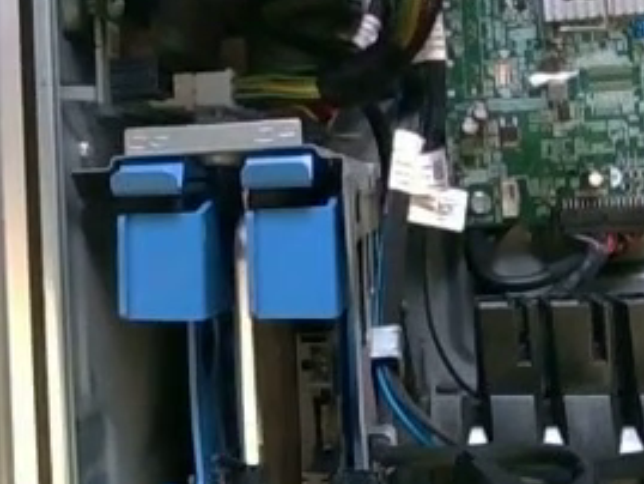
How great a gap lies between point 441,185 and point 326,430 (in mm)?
96

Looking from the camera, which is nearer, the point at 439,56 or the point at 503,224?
the point at 439,56

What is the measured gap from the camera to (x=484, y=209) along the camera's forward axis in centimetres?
35.5

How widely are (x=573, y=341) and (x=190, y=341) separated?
4.34 inches

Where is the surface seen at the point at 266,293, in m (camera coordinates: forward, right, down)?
(0.229, -0.014, 0.012)

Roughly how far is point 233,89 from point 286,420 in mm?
104

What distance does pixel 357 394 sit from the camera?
236 millimetres

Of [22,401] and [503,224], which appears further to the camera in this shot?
[22,401]

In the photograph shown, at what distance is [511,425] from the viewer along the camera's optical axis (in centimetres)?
28.2

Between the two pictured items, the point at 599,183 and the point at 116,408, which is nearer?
the point at 116,408

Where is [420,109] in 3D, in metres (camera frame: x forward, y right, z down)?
(0.306, 0.031, -0.043)

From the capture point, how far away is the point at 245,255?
23.6cm

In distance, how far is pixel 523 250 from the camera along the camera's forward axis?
360 mm

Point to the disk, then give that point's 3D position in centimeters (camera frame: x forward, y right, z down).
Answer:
(245, 377), at (23.8, -1.9, 3.3)

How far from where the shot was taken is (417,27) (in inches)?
11.18

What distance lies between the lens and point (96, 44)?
241 mm

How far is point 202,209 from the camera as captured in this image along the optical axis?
0.232 meters

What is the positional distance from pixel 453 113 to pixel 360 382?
5.89 inches
